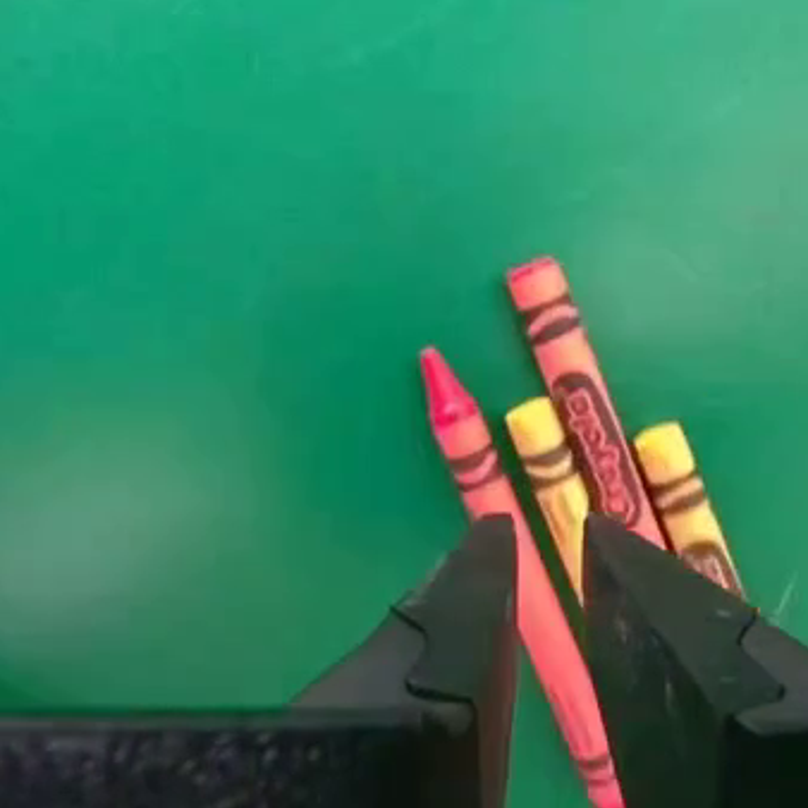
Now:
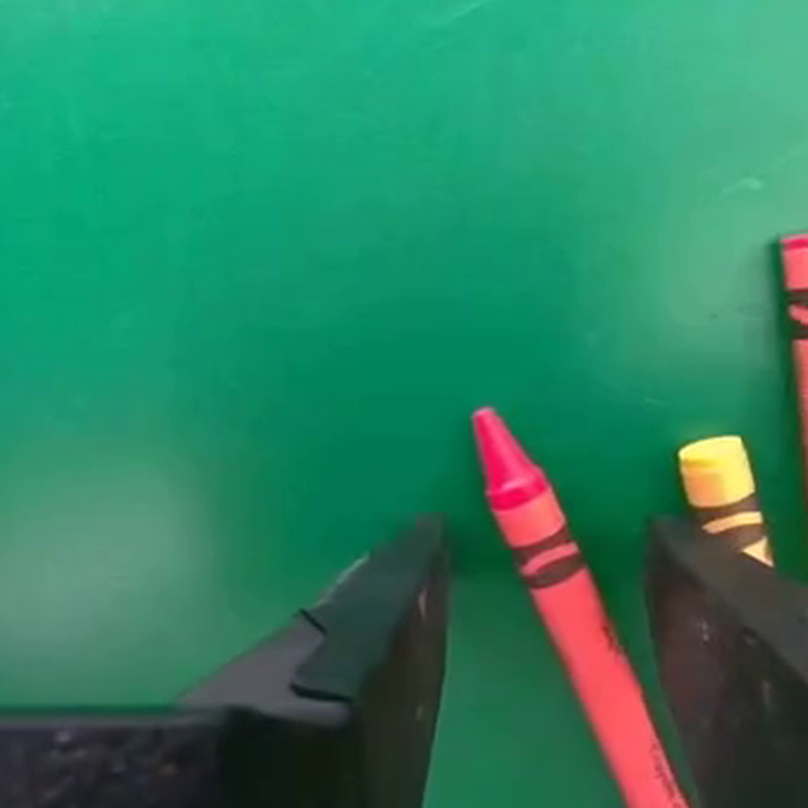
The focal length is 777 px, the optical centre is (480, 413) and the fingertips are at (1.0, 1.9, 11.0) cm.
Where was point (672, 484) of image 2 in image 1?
[505, 437]
